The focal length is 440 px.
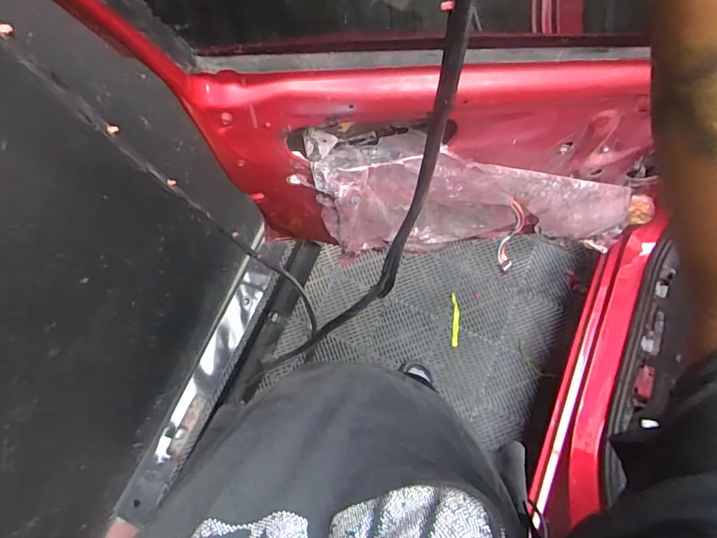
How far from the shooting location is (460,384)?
146.8 cm

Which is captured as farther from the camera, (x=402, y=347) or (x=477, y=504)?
(x=402, y=347)

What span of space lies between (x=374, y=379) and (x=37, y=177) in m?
0.534

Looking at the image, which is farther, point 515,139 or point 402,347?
point 402,347

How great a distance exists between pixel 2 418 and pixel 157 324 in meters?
0.420

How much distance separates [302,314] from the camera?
146.7cm

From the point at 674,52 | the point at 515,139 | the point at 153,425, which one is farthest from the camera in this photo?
the point at 153,425

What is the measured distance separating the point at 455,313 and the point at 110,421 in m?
1.061

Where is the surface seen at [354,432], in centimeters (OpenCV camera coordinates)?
(-0.3, 14.2, 38.2)

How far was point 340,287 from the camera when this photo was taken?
1.519 m

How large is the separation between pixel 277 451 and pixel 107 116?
0.605 metres

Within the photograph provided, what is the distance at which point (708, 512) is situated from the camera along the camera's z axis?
199mm

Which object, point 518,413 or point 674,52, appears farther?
point 518,413

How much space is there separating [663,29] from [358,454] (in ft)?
1.088

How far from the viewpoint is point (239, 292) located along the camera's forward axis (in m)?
1.907

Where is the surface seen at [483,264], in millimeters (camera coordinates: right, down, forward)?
(438, -16, 1547)

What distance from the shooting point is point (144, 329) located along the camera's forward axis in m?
1.077

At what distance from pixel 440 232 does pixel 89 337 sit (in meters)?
0.771

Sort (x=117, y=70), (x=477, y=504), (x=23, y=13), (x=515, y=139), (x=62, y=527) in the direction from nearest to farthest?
1. (x=477, y=504)
2. (x=23, y=13)
3. (x=117, y=70)
4. (x=515, y=139)
5. (x=62, y=527)

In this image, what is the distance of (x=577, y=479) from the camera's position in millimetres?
1026

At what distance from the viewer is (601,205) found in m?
0.954

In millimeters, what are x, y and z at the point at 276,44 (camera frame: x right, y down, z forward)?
(-104, -285, 561)

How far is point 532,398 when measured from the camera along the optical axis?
4.729 feet
